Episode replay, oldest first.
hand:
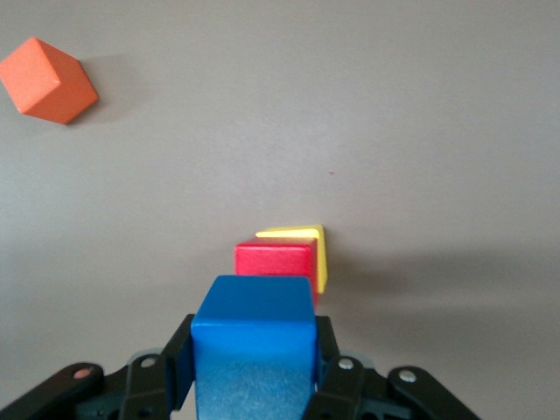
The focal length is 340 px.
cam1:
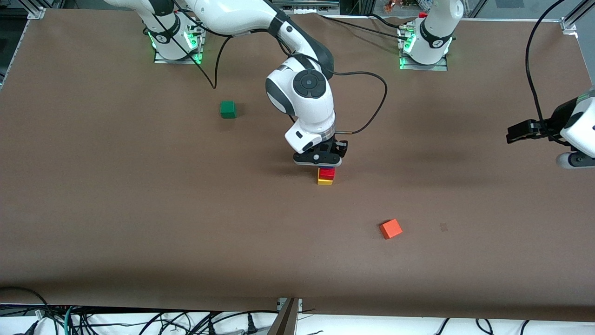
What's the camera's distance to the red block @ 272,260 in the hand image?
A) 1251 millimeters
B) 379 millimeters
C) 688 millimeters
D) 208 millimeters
D
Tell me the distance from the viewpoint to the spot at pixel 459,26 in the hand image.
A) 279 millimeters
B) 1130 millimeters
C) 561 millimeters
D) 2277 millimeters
A
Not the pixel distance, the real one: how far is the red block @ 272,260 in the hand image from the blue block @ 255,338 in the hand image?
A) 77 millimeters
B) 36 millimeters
A
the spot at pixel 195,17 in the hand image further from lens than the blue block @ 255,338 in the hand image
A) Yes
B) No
A
